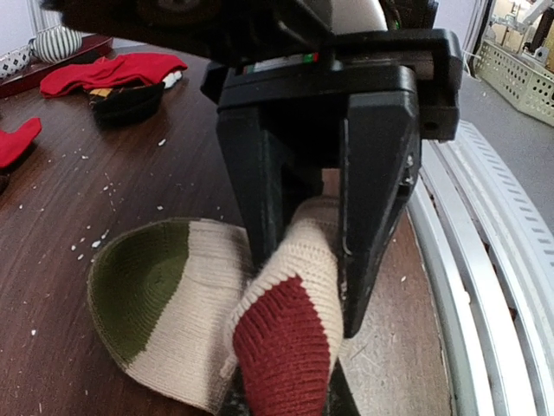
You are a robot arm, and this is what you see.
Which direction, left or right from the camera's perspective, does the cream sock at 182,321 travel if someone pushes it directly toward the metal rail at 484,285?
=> right
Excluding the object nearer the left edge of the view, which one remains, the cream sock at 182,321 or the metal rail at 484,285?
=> the metal rail
